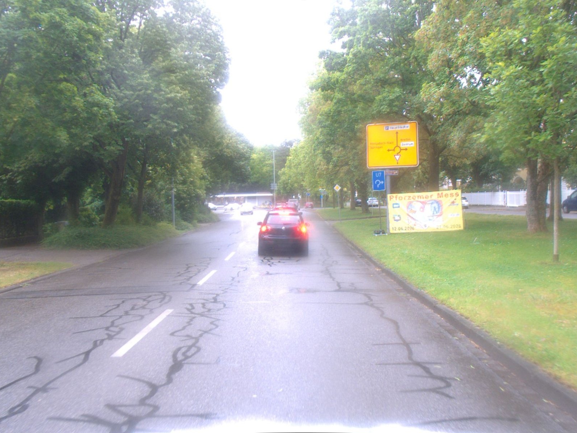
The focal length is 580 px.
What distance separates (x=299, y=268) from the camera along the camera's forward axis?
623 inches

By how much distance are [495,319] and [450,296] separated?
1962mm

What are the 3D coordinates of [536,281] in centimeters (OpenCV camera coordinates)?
(445, 112, 1038)

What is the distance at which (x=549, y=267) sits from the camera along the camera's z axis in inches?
469

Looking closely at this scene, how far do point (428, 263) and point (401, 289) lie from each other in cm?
273

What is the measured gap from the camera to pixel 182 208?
145 feet

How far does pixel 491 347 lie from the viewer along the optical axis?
21.6 ft

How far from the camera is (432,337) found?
24.0ft

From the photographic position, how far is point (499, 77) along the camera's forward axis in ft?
41.8

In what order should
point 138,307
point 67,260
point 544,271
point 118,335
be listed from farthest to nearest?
point 67,260 → point 544,271 → point 138,307 → point 118,335

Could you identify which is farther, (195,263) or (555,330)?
(195,263)

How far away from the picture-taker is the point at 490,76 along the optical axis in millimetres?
12823

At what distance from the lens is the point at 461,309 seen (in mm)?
8543

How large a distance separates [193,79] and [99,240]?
775 cm

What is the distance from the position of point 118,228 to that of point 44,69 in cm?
1531

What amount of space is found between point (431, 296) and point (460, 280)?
1.43 metres

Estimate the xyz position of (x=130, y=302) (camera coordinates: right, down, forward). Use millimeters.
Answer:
(-2747, 1435, 10216)

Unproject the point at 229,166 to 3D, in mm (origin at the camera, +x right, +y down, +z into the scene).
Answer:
(-6306, -5143, 62615)

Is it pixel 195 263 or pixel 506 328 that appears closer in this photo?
pixel 506 328

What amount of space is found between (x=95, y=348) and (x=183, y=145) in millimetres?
25589

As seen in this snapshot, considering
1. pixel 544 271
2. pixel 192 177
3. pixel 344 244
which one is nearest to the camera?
pixel 544 271

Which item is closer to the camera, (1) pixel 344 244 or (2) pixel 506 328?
(2) pixel 506 328

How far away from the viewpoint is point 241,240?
92.0 ft
